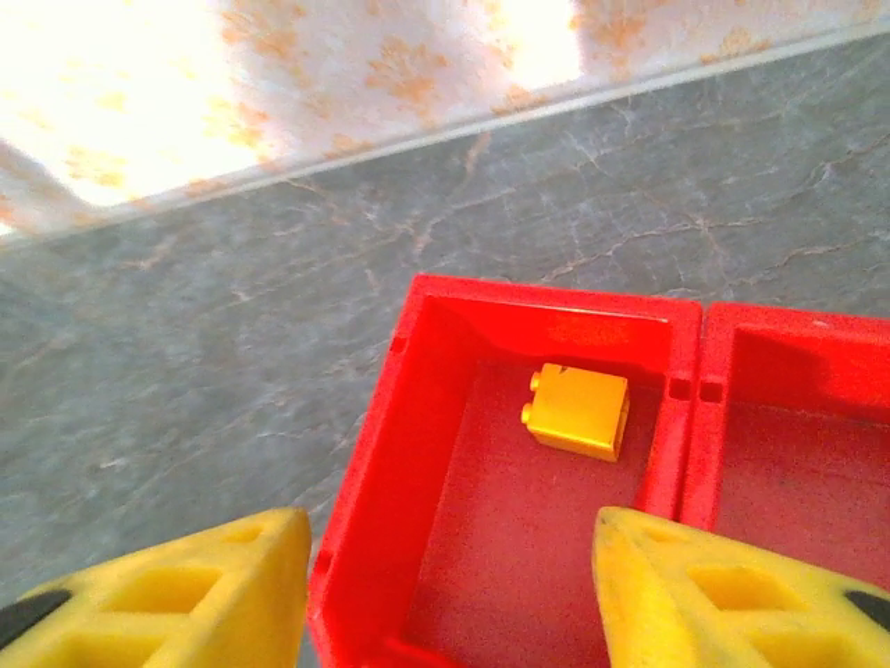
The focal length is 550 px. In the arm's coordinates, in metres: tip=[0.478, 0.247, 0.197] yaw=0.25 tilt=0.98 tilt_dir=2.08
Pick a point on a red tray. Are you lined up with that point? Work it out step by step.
Red tray: at (365, 517)
Going straight down, the gripper lands at: (591, 579)
Offset right in the picture ≈ -0.076 m
Offset up in the picture ≈ 0.021 m
Picture right, in the arm's axes = (cos(yaw), sin(yaw)) = (cos(0.25), sin(0.25)) = (0.969, 0.247)
Picture up, in the arm's axes = (-sin(yaw), cos(yaw)) = (-0.247, 0.969)
Move = offset right × picture right + offset up × picture up = -0.076 × (0.969, 0.247) + 0.021 × (-0.247, 0.969) = (-0.079, 0.002) m
New position = tip + move = (0.478, 0.247) + (-0.079, 0.002) = (0.399, 0.249) m
Length of the move = √((-0.079)² + 0.002²) = 0.079 m
Lined up (within 0.02 m)? 0.079 ≥ 0.02, so no
